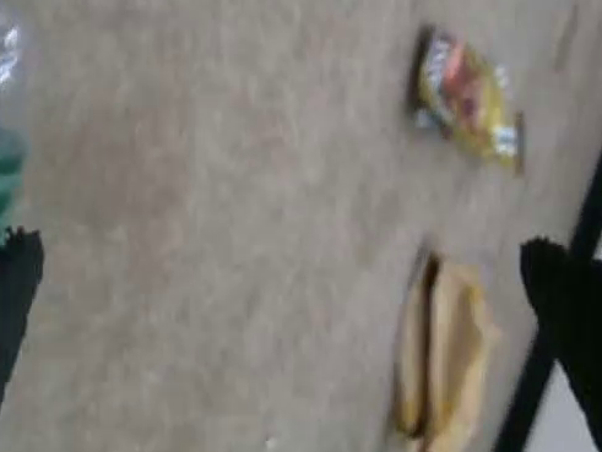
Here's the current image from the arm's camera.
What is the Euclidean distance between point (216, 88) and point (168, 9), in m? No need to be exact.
That's roughly 0.05 meters.
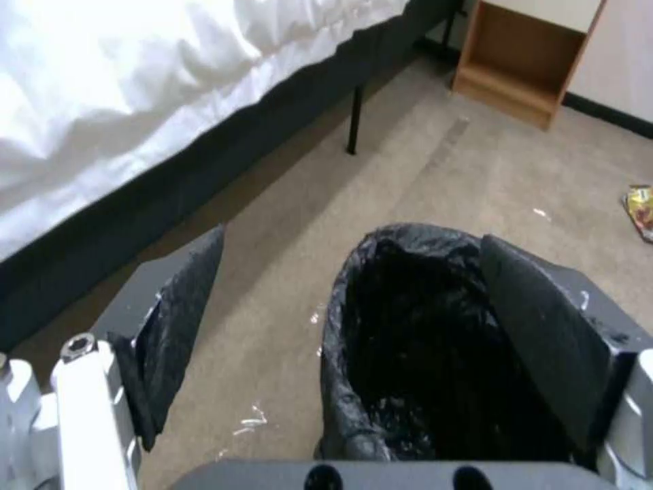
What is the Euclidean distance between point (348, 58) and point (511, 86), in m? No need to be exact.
That's roughly 0.99 meters.
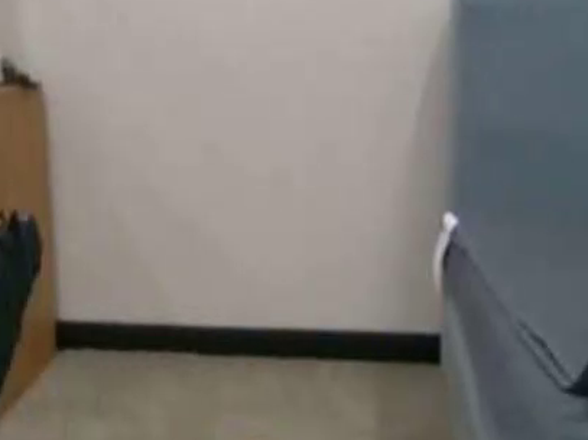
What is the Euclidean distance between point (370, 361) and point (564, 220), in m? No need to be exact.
That's roughly 0.52 meters.
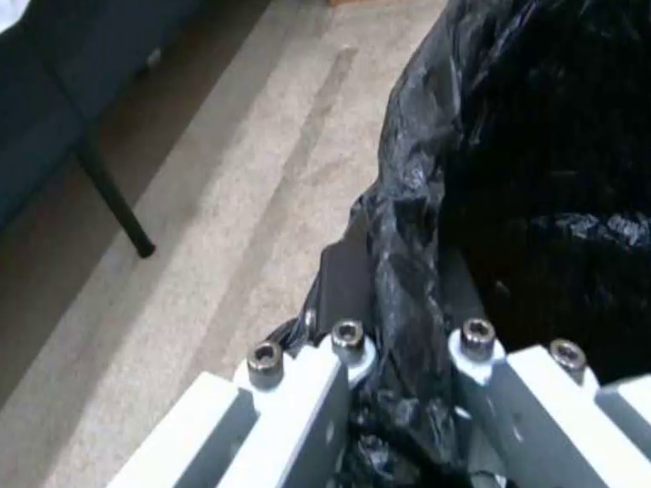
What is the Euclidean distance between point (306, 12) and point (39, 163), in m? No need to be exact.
That's roughly 0.78 meters.
